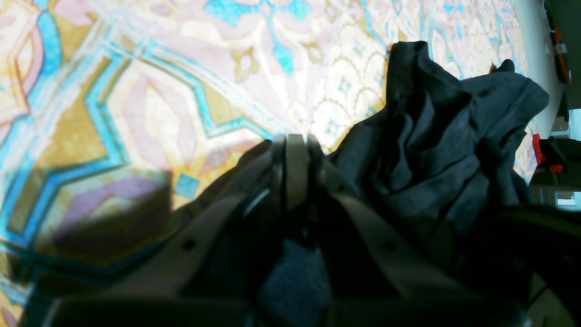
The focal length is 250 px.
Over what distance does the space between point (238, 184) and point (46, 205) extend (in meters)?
0.08

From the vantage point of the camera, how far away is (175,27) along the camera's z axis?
12.8cm

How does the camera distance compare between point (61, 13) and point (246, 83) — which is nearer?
point (61, 13)

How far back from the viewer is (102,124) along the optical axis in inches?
4.34

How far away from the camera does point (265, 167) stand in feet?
0.32

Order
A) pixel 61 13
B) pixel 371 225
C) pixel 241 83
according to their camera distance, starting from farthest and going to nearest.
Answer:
pixel 241 83
pixel 61 13
pixel 371 225

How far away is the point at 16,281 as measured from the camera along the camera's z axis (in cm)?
9.4

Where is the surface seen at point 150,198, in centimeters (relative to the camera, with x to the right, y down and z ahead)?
(-7.1, 1.6, 12.0)

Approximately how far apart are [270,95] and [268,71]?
15 mm

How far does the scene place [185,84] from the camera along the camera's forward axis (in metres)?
0.13

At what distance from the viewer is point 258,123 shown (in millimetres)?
153

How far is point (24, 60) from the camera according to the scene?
0.10 m

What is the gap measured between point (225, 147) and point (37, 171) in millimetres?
79

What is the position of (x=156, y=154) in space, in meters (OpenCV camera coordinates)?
(-0.069, -0.006, 0.122)

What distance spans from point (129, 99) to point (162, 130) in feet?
0.06

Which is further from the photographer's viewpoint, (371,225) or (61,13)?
(61,13)

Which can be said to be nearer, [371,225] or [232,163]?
[371,225]

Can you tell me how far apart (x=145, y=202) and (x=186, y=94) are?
58 millimetres

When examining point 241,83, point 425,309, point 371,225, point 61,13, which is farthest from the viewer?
point 241,83

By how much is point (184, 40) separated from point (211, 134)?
5.1cm

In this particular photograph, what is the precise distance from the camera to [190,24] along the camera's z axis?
0.432ft

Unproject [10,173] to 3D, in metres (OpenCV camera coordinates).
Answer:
(-0.111, 0.003, 0.094)

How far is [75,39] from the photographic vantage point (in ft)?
0.34
